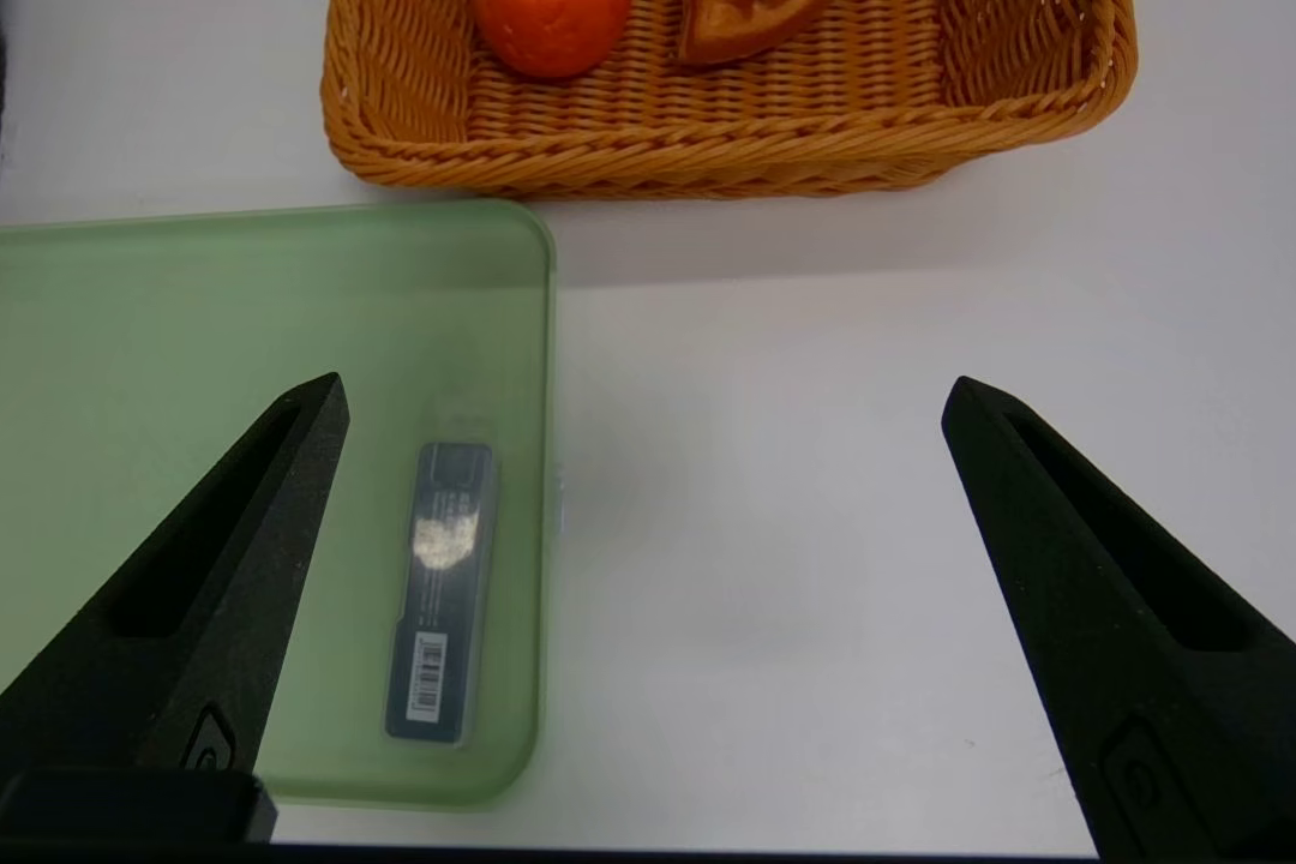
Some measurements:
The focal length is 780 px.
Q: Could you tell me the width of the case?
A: 32 millimeters
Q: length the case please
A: 121 millimeters
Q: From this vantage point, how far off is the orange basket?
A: 284 millimeters
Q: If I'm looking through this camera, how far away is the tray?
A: 380 millimeters
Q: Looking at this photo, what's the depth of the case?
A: 320 millimeters
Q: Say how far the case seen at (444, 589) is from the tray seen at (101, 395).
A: 207 millimeters
